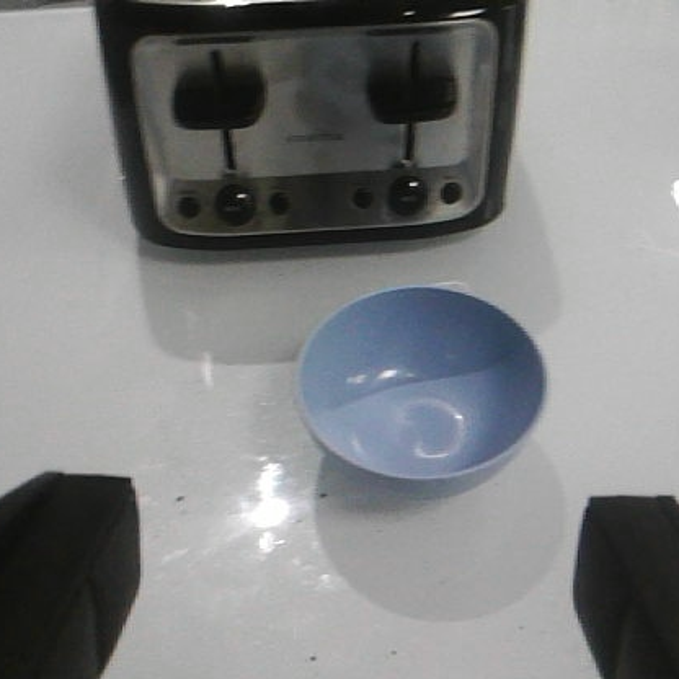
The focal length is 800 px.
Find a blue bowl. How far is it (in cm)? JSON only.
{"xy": [420, 379], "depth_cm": 48.0}
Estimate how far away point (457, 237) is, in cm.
58.2
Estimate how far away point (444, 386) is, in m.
0.477
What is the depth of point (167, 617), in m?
0.394
